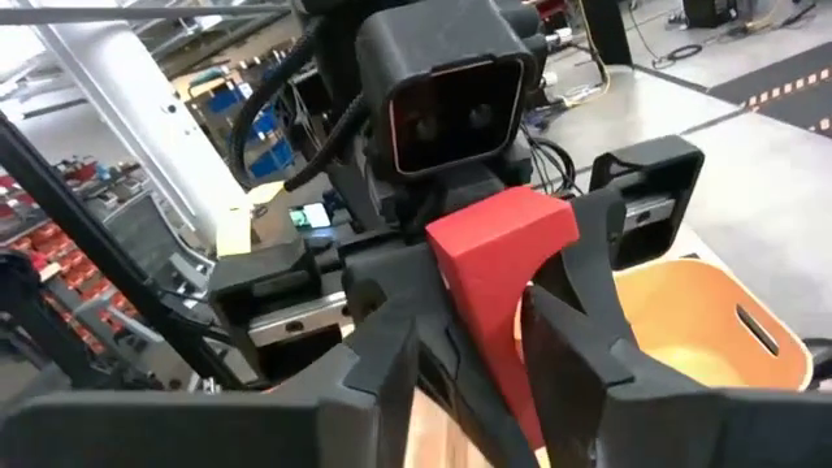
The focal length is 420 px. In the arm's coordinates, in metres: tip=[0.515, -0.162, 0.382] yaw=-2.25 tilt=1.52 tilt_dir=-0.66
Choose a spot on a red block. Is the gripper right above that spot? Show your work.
Red block: pixel (501, 281)
Spot straight below the gripper: (464, 315)
Error right in the image ≈ 0.012 m
Error up in the image ≈ 0.002 m
Image right, in the arm's axes = (cos(yaw), sin(yaw)) = (cos(-2.25), sin(-2.25)) = (-0.628, -0.778)
Image up, in the arm's axes = (-sin(yaw), cos(yaw)) = (0.778, -0.628)
Move = error right × image right + error up × image up = 0.012 × (-0.628, -0.778) + 0.002 × (0.778, -0.628) = (-0.006, -0.011) m
Goal = tip + move = (0.515, -0.162) + (-0.006, -0.011) = (0.509, -0.173) m
Distance to move = √((-0.006)² + (-0.011)²) = 0.013 m
Lined up (within 0.02 m)? 0.013 < 0.02, so yes
